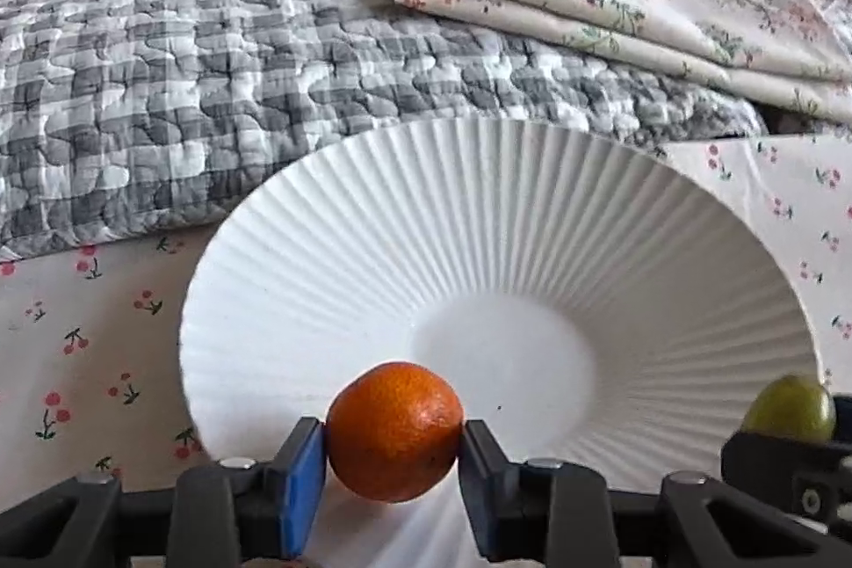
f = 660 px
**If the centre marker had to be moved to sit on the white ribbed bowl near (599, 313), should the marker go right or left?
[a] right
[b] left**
a

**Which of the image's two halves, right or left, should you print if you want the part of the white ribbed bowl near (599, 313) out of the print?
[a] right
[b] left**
b

